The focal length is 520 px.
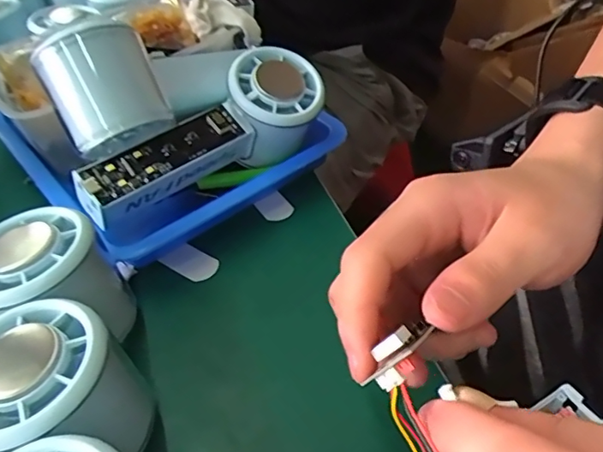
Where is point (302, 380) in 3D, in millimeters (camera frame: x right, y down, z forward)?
(1, 74, 250)

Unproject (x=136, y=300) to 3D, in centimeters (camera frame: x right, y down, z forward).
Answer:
(-8.5, 3.8, 27.1)

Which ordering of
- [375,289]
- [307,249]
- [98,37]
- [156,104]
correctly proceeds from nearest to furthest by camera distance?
[375,289], [98,37], [307,249], [156,104]

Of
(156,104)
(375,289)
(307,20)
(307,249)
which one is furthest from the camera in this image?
(307,20)

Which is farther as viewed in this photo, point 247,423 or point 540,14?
point 540,14

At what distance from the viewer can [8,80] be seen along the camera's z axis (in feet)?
1.09

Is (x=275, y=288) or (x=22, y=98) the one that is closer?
(x=275, y=288)

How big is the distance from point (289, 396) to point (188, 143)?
147mm

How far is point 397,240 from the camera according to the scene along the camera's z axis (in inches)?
7.45

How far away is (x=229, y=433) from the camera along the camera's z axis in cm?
22.9

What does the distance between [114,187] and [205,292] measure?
72 mm

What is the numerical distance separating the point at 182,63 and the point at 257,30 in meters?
0.08

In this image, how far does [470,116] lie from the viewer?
1.16 meters

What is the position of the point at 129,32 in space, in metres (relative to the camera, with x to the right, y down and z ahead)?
(-0.092, -0.104, 0.281)

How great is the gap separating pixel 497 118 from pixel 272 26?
0.73 metres

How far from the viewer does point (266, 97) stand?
0.30m

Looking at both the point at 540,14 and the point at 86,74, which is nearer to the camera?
the point at 86,74

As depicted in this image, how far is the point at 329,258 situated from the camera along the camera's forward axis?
0.977 feet

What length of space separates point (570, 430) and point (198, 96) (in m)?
0.26

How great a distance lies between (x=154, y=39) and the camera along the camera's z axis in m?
0.35

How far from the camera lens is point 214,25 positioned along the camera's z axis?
378 millimetres

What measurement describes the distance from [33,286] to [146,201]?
0.304 ft

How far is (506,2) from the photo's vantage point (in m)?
1.66
